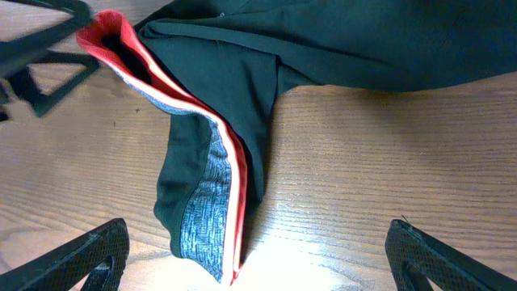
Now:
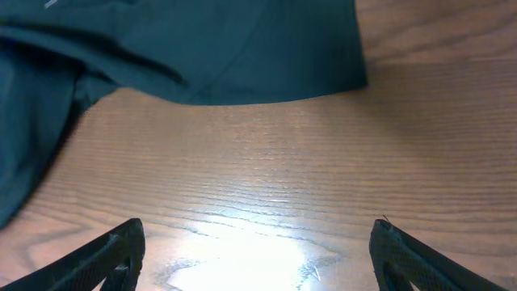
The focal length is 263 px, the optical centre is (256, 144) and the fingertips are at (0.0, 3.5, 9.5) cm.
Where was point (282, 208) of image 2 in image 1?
[304, 234]
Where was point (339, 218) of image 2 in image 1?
[361, 247]
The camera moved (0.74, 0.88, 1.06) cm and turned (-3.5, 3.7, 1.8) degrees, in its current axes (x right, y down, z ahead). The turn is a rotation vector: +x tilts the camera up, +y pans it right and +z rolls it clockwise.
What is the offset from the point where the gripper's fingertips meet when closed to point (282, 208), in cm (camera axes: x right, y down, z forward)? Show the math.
In image 1: (304, 234)
Lens distortion: small
With the camera's turn undone = (304, 234) rotated by (3.5, -3.7, -1.8) degrees = (288, 214)
Shift in x = 288 - 282 = 6 px, too small to triangulate
Estimated depth ≈ 25.4 cm
Right of the camera = (x - centre x) × depth / focal length = (282 - 256) × 25.4 / 263 = 2.5 cm
Down from the camera = (y - centre y) × depth / focal length = (208 - 144) × 25.4 / 263 = 6.2 cm
From the fingertips = (right, down, depth) - fingertips = (2.5, 6.2, 25.4) - (0.0, 3.5, 9.5) = (2.5, 2.7, 15.9) cm
Between the fingers? no
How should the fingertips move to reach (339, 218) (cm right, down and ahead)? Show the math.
In image 1: (361, 247)
Lens distortion: small
With the camera's turn undone = (361, 247) rotated by (3.5, -3.7, -1.8) degrees = (343, 224)
Shift in y = 224 - 218 = 6 px, too small to triangulate
Estimated depth ≈ 24.2 cm
Right of the camera = (x - centre x) × depth / focal length = (339 - 256) × 24.2 / 263 = 7.6 cm
Down from the camera = (y - centre y) × depth / focal length = (218 - 144) × 24.2 / 263 = 6.8 cm
From the fingertips = (right, down, depth) - fingertips = (7.6, 6.8, 24.2) - (0.0, 3.5, 9.5) = (7.6, 3.3, 14.7) cm
Between the fingers? no
